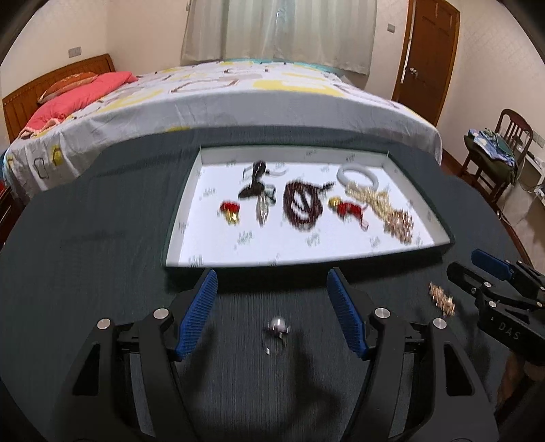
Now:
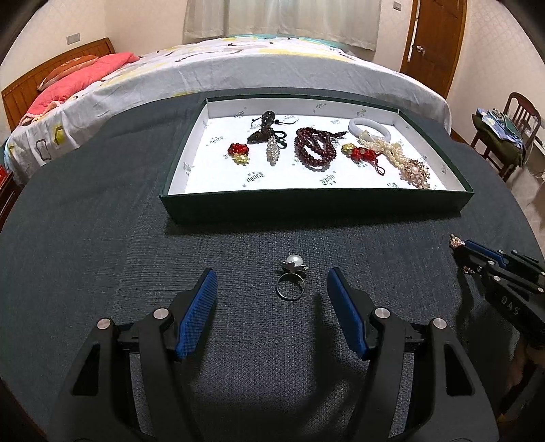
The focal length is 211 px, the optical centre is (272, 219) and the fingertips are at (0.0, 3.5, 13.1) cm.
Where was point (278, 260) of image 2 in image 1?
[264, 322]
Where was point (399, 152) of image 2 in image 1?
[385, 202]
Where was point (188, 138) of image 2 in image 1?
[183, 193]
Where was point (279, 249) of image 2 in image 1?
[265, 312]
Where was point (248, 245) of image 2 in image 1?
[238, 308]
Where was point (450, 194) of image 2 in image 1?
[430, 248]
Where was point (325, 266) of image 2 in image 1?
[306, 326]
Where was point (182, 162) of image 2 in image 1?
[177, 220]
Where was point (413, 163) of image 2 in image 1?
[398, 214]
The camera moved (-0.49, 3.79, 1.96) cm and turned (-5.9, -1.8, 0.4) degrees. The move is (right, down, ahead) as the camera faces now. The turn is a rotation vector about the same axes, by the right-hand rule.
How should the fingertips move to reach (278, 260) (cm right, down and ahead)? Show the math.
Same point in image 1: (264, 322)
Lens distortion: too large to triangulate
Depth ≈ 14.7 cm
Right of the camera = (x − centre x) × depth ÷ focal length = (278 − 272) × 14.7 ÷ 211 = 0.4 cm
Down from the camera = (y − centre y) × depth ÷ focal length = (260 − 219) × 14.7 ÷ 211 = 2.9 cm
From the fingertips = (right, down, depth) − fingertips = (0.4, 2.9, 14.7) − (0.0, 3.5, 13.1) = (0.4, -0.6, 1.6) cm
Is that point where the fingertips would close? no
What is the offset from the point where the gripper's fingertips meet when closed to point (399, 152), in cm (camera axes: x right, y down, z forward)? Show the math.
Same point in image 1: (385, 202)
Lens distortion: too large to triangulate
Depth ≈ 22.9 cm
Right of the camera ≈ 16.6 cm
Down from the camera ≈ -8.8 cm
From the fingertips = (right, down, depth) − fingertips = (16.6, -8.8, 22.9) − (0.0, 3.5, 13.1) = (16.6, -12.3, 9.8) cm
Is that point where the fingertips would close? no
